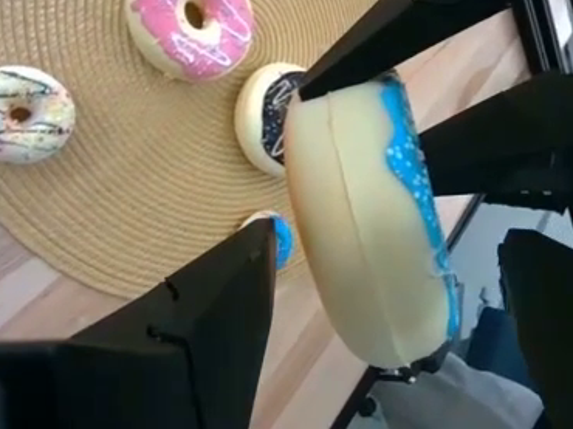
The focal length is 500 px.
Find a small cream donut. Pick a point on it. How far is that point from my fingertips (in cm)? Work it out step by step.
Where the fingertips would meet: at (394, 244), depth ~ 11.0 cm
Small cream donut: at (14, 107), depth ~ 24.7 cm
Forward = object depth - fingertip depth = 24.7 - 11.0 = 13.7 cm
Right of the fingertips ~ -17.6 cm
Down from the fingertips ~ -4.4 cm
Distance = sqrt(forward**2 + right**2 + down**2) = sqrt(13.7**2 + (-17.6)**2 + (-4.4)**2) = 22.7 cm
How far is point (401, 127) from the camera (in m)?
0.108
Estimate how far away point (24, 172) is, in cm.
26.3
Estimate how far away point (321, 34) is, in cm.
41.7
